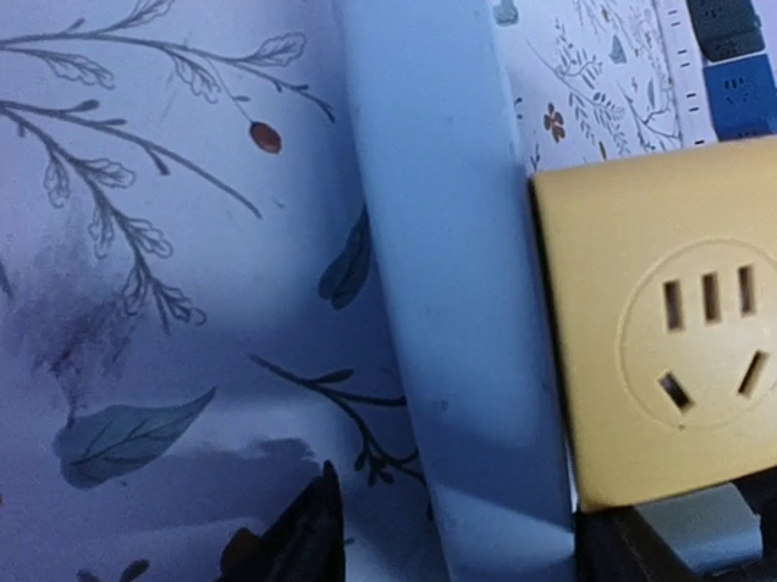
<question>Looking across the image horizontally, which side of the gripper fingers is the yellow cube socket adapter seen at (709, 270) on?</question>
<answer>Right</answer>
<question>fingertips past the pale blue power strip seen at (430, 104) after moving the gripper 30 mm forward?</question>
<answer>Yep</answer>
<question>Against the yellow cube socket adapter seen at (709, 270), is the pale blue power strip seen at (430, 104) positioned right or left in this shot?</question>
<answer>Left</answer>
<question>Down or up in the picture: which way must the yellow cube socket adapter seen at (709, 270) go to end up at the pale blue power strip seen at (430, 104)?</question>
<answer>Up</answer>
